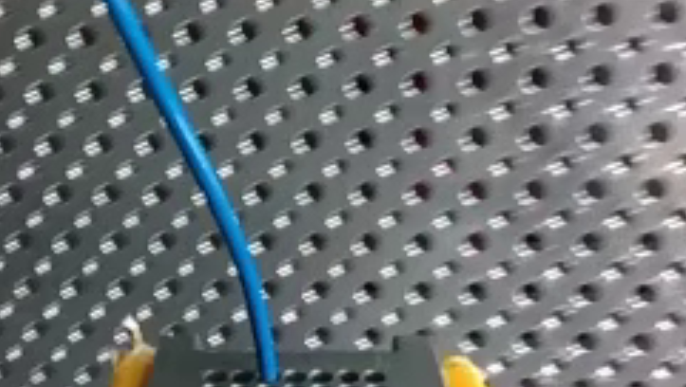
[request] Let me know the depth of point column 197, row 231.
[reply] 33.0 cm
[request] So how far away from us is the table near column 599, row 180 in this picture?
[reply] 31.4 cm
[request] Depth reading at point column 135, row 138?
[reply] 32.1 cm
